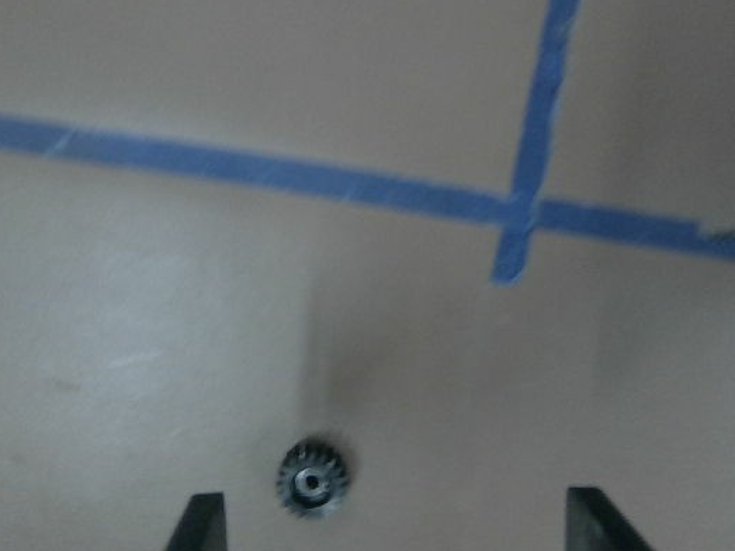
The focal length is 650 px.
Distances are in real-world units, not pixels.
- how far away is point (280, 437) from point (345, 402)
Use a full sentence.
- A string stretched from point (345, 402) to point (280, 437) would measure 0.024 m.
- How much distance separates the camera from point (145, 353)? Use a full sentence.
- The image puts point (145, 353) at a depth of 0.203 m.
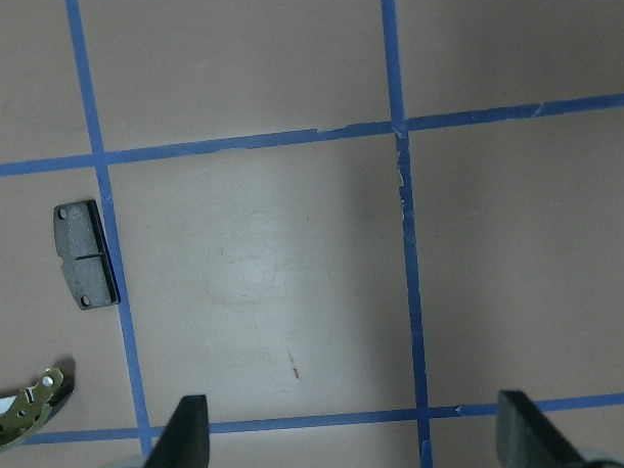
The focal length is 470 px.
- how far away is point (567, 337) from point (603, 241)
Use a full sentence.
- A string stretched from point (603, 241) to point (567, 337) would measure 0.082 m.
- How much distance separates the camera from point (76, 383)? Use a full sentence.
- The image puts point (76, 383) at a depth of 0.416 m.
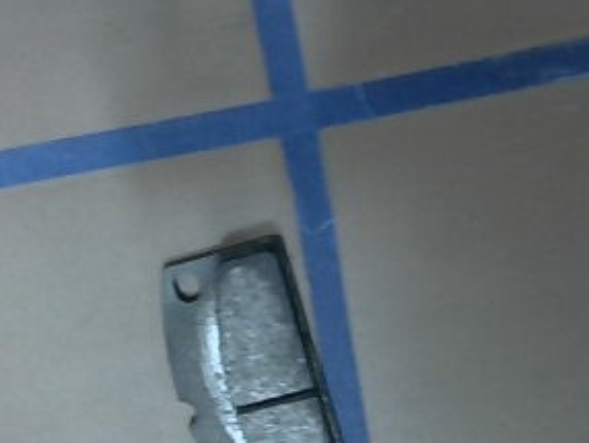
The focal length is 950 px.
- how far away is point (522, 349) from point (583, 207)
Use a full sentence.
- A string stretched from point (583, 207) to point (522, 349) would measure 0.045 m.
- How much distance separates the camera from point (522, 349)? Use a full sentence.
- The image puts point (522, 349) at a depth of 0.276 m.
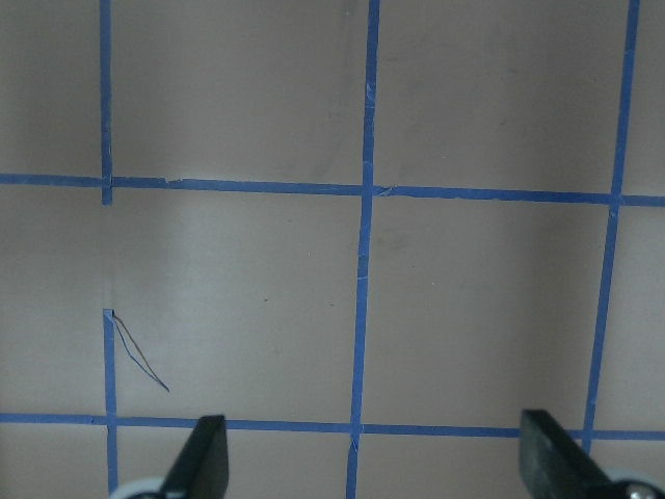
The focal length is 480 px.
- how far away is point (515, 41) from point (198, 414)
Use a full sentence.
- A string stretched from point (198, 414) to point (515, 41) would measure 0.471 m.
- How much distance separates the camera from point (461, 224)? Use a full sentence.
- The image puts point (461, 224) at a depth of 0.464 m.
